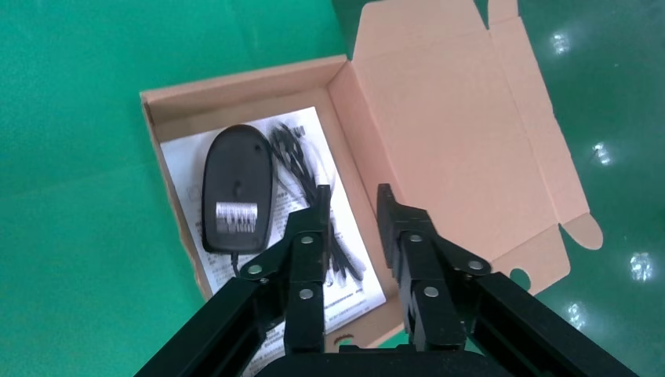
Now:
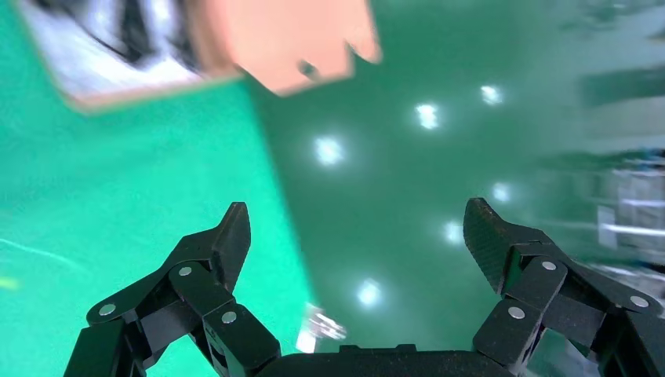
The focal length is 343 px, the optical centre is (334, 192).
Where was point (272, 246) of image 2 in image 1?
out of view
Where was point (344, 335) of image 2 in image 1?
out of view
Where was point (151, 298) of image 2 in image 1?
on the gripper
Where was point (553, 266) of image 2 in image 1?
on the gripper
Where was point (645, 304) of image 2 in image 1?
on the gripper
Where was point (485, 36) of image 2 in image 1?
out of view
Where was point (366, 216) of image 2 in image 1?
out of view
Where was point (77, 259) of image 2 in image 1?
out of view
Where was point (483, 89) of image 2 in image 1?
out of view
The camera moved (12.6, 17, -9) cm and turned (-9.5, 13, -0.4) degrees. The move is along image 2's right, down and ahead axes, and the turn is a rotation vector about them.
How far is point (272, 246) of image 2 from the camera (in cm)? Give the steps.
Same point in image 1: out of view, so can't triangulate
Estimated depth: about 50.2 cm
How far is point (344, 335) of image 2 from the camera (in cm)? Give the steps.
Same point in image 1: out of view, so can't triangulate
Estimated depth: about 58.1 cm
